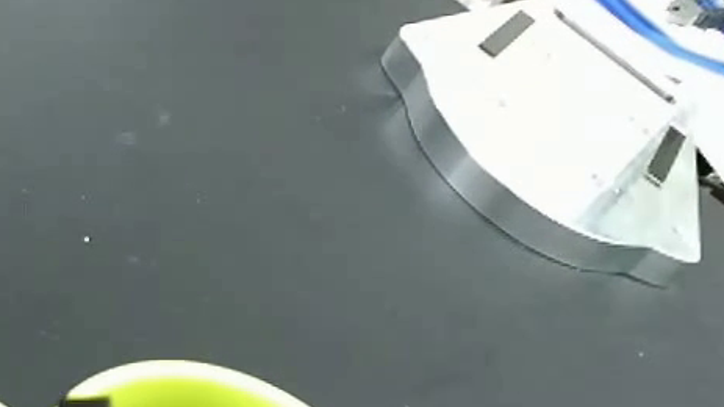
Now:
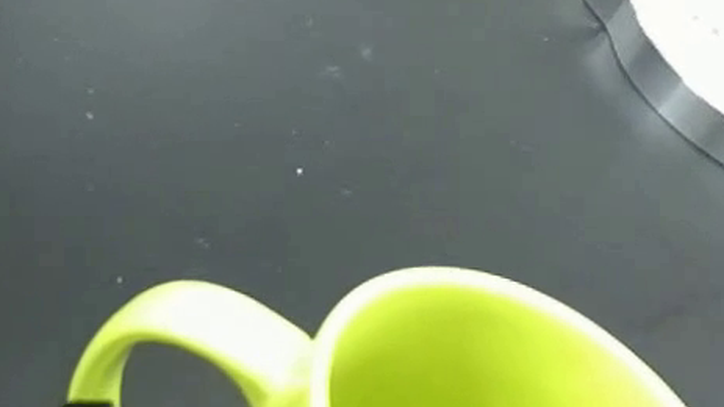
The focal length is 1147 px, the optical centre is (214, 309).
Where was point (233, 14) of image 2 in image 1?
[30, 79]
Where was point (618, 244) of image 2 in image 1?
[400, 312]
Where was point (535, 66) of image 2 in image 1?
[331, 135]
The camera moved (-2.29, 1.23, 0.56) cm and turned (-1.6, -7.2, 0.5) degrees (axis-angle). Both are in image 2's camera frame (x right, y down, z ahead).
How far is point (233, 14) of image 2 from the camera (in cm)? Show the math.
Same point in image 1: (30, 79)
Lens distortion: small
Corrected for the turn = (30, 79) rotated by (1.6, 7.2, -0.5) degrees = (173, 49)
Parallax in x = 173 - 233 = -60 px
Pixels from centre = 173 - 214 = -41 px
Depth = (focal length × move right - pixels from centre × move ahead) / parallax = (1147 × (-2.29) - (-41) × 0.56) / (-60) = (-2626.63 - (-22.96)) / (-60) = -2603.67 / (-60) = 43.4 cm
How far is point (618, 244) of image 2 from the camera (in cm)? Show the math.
Same point in image 1: (400, 312)
Lens distortion: small
Corrected for the turn = (400, 312) rotated by (1.6, 7.2, -0.5) degrees = (552, 277)
Parallax in x = 552 - 618 = -66 px
Pixels from centre = 552 - 214 = 338 px
Depth = (focal length × move right - pixels from centre × move ahead) / parallax = (1147 × (-2.29) - 338 × 0.56) / (-66) = (-2626.63 - 189.28) / (-66) = -2815.91 / (-66) = 42.7 cm
